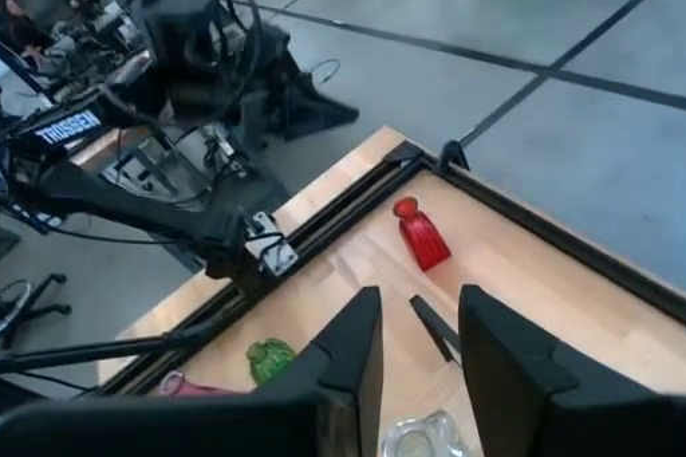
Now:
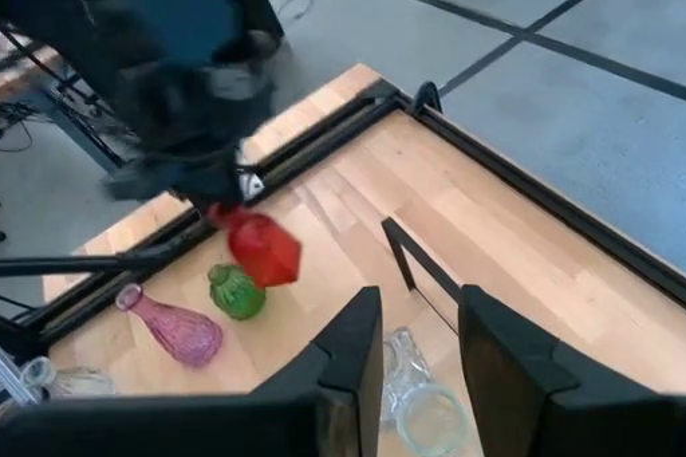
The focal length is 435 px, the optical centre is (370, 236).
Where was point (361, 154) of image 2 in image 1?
[390, 218]
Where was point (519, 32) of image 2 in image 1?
[543, 70]
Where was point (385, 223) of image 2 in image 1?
[414, 299]
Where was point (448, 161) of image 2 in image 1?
[477, 219]
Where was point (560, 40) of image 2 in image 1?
[587, 74]
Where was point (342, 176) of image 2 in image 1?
[373, 241]
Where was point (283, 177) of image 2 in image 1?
[316, 246]
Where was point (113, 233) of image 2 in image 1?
[159, 312]
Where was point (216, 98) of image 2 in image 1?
moved
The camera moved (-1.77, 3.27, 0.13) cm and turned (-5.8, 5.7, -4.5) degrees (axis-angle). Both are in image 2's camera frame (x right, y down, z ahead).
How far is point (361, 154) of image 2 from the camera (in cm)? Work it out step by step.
Match in image 1: (390, 218)
Lens distortion: small
Corrected for the turn = (390, 218) rotated by (5.8, -5.7, 4.5) degrees = (350, 173)
Parallax in y = 173 − 154 = 19 px
Pixels from centre = 173 − 236 = -63 px
Depth = (focal length × move down − pixels from centre × move ahead) ÷ parallax = (435 × 3.27 − (-63) × 0.13) ÷ 19 = (1422.45 − (-8.19)) ÷ 19 = 1430.64 ÷ 19 = 75.3 cm
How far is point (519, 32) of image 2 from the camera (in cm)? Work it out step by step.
Match in image 1: (543, 70)
Lens distortion: small
Corrected for the turn = (543, 70) rotated by (5.8, -5.7, 4.5) degrees = (515, 37)
Parallax in y = 37 − 32 = 5 px, too small to triangulate
Depth ≈ 226.1 cm
